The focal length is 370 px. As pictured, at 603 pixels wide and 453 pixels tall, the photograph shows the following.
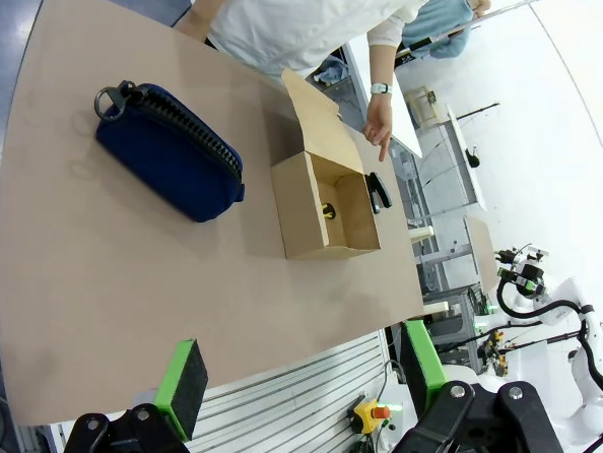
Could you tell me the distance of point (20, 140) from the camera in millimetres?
326

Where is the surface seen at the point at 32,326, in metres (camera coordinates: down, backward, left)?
(0.101, -0.296, 0.274)

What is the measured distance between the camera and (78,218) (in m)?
0.373

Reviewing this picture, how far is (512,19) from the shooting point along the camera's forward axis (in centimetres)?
360.2

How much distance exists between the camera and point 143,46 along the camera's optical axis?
0.515 meters

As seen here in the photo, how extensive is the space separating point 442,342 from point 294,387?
205.6 cm

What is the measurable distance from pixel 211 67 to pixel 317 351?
57.5 cm

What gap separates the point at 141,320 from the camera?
40.8 centimetres

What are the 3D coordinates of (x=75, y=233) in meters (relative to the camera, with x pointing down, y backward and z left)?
(0.006, -0.367, 0.258)

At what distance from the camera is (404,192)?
4.075m

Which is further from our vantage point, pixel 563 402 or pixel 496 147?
pixel 496 147

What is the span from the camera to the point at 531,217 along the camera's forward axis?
3.587 metres

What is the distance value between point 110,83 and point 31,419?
1.440ft

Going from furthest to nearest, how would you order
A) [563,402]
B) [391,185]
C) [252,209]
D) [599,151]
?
1. [599,151]
2. [563,402]
3. [391,185]
4. [252,209]

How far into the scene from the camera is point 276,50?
2.586 feet

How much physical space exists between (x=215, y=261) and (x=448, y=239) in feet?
12.747

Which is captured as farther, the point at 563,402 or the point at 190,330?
the point at 563,402

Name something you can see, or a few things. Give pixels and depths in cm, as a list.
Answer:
- pouch [173, 153]: 44.2 cm
